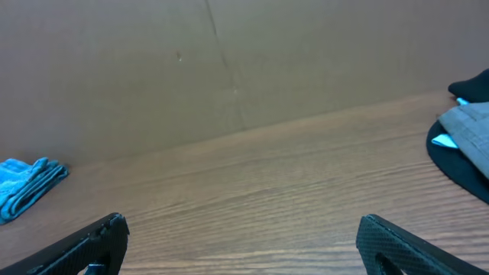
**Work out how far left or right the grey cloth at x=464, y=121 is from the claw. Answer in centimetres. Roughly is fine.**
right: 32 cm

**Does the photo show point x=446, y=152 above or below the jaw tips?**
above

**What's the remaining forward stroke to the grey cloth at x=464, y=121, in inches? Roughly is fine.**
approximately 10 in

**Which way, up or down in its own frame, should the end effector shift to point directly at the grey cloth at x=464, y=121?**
down

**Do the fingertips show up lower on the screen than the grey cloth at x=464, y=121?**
yes

